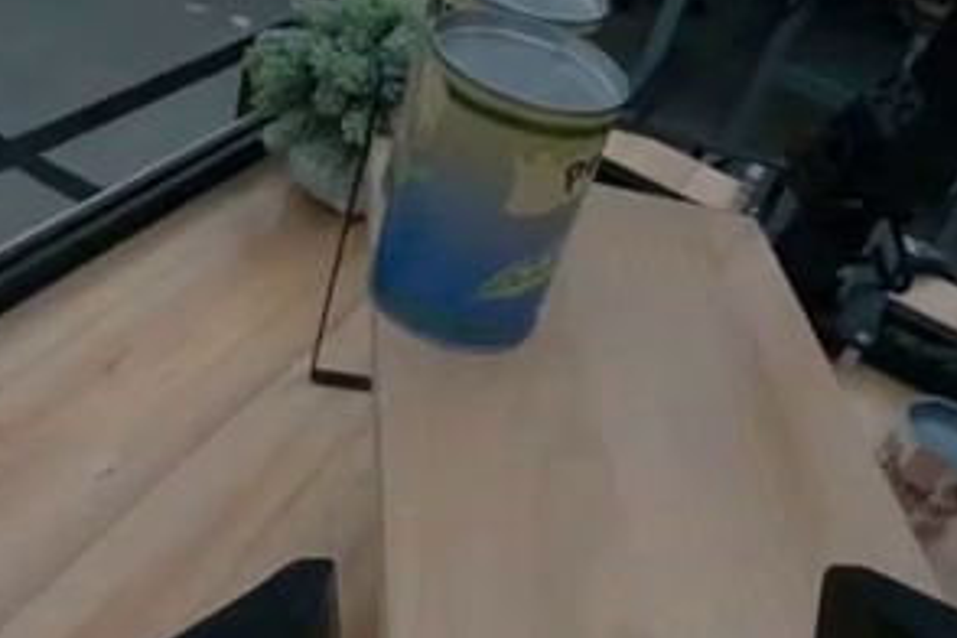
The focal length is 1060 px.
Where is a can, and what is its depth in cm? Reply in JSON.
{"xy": [515, 99], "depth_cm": 32.4}
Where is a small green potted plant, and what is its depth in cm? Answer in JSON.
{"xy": [327, 60], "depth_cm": 60.8}
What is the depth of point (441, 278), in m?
0.370
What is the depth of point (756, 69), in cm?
348.5
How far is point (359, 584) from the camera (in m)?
0.484
